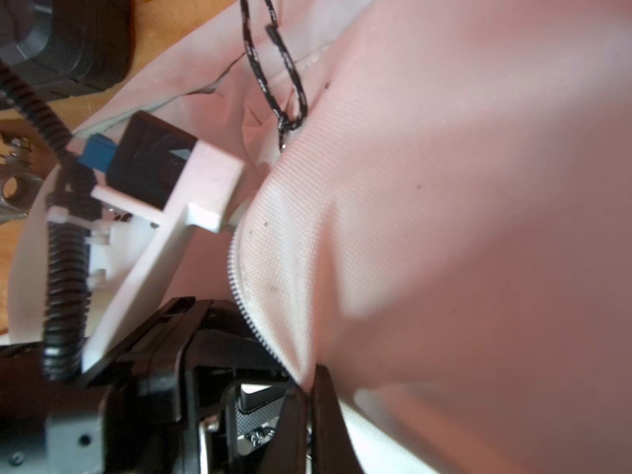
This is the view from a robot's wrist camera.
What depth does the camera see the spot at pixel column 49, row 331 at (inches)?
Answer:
3.1 inches
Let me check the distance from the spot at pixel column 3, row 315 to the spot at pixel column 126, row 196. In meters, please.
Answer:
0.427 meters
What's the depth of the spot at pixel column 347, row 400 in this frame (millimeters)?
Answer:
112 millimeters
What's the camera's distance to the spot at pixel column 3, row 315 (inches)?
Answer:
13.1 inches
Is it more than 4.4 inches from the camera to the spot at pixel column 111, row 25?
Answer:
yes
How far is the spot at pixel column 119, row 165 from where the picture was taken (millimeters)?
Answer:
86 millimeters
